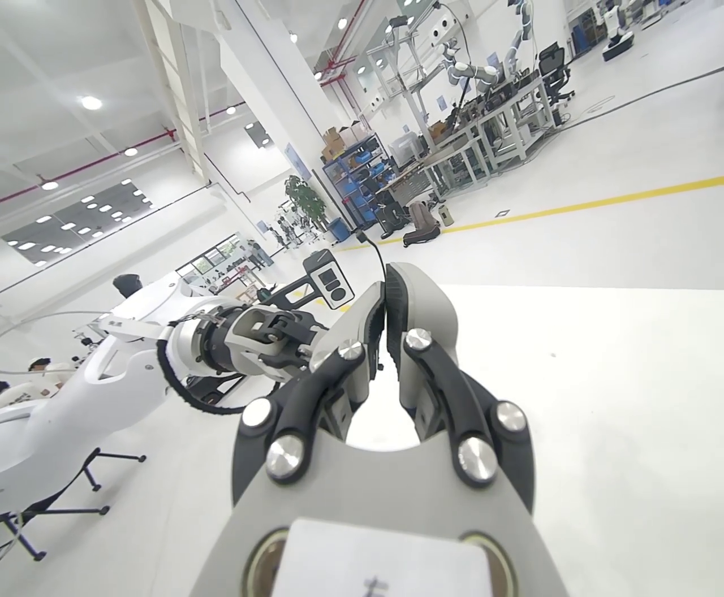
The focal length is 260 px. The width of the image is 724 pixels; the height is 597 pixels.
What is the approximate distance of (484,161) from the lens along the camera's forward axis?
3651 mm

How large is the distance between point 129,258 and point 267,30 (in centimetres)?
547.2

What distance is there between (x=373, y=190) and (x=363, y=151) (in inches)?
28.14

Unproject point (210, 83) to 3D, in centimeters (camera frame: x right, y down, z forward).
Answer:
(-371.6, -417.7, 539.3)

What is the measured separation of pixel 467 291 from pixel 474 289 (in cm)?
2.0

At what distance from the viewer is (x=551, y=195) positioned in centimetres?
234.4

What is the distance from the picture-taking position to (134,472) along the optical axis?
2.382m

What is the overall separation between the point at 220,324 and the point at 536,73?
4956 millimetres

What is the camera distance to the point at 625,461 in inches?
11.35

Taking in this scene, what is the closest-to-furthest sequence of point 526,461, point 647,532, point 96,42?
point 526,461
point 647,532
point 96,42

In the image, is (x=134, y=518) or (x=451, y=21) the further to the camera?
(x=451, y=21)

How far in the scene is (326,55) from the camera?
6.177m

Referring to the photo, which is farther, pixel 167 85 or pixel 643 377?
pixel 167 85

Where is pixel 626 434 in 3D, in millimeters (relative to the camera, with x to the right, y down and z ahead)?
(294, 188, 305)

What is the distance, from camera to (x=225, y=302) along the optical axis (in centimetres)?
25.8

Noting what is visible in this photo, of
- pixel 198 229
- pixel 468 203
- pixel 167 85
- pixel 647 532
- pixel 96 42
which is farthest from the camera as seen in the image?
pixel 198 229

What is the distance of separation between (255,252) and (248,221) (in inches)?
38.81

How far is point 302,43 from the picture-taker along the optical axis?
5.410 m

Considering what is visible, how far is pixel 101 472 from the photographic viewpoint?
273.9 cm

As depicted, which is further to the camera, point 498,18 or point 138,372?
point 498,18

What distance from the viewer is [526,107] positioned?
3.693 m

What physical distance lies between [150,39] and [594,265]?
716.3 cm

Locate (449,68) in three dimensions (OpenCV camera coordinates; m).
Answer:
(0.794, -2.539, 3.028)
